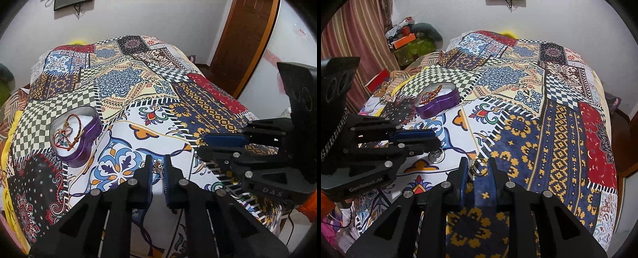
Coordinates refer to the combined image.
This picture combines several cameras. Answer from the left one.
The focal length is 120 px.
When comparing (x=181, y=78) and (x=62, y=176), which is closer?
(x=62, y=176)

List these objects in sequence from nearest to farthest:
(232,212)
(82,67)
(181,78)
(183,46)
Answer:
(232,212), (181,78), (82,67), (183,46)

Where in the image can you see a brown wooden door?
[241,40]

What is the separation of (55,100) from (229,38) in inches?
85.41

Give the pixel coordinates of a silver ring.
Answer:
[158,165]

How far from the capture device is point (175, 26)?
1140 mm

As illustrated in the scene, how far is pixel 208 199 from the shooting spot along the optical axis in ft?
0.206

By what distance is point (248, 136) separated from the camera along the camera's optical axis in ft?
0.391

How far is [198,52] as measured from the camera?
5.372 feet

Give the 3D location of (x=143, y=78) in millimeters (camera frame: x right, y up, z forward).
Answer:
(-35, 112, 262)

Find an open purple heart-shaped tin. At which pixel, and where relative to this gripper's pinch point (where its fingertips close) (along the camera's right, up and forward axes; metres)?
(87,147), offset (-0.108, 0.006, 0.029)

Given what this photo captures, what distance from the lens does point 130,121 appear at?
0.174 meters

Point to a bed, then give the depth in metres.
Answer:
[198,95], 0.280 metres

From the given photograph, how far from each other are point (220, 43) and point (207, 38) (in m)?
0.238

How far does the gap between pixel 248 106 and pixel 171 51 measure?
0.952 metres

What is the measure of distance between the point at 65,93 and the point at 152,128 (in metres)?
0.298

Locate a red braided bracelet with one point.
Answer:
[76, 131]

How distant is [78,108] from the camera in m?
0.183

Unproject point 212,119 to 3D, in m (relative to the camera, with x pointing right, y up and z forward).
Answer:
(0.105, 0.017, 0.222)

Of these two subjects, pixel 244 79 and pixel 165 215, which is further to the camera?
pixel 244 79

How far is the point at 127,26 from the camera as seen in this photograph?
93.9cm

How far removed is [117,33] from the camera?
953 mm
